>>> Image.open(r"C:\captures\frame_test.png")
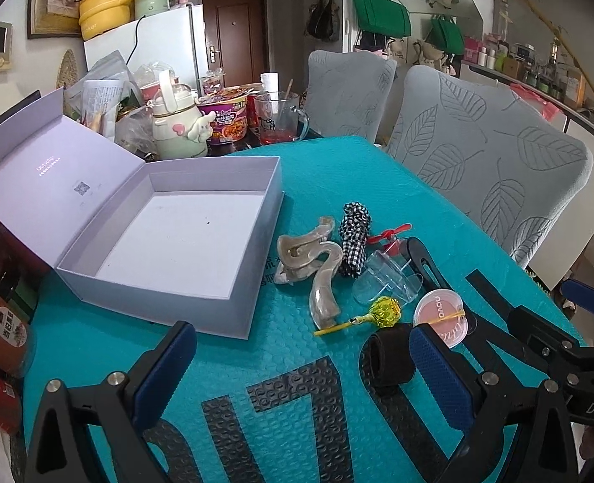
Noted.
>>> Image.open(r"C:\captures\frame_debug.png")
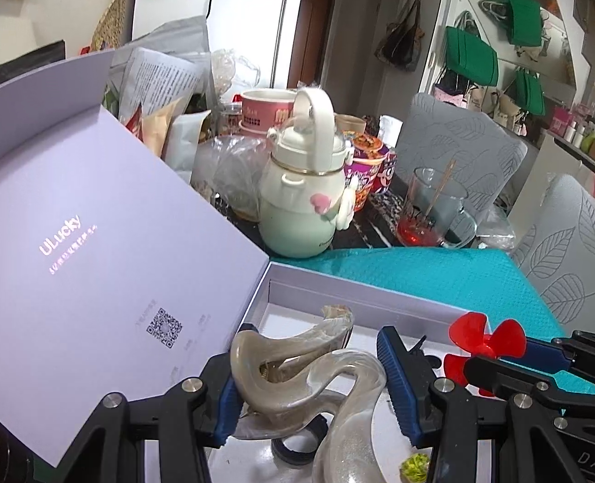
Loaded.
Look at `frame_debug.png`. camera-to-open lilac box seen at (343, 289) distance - 25 centimeters
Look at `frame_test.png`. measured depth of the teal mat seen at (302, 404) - 16 centimeters
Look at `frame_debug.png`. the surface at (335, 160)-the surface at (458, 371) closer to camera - the surface at (458, 371)
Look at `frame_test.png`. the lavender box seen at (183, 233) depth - 30 centimeters
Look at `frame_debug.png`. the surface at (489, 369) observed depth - 11 centimeters
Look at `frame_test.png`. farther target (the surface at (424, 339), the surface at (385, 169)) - the surface at (385, 169)
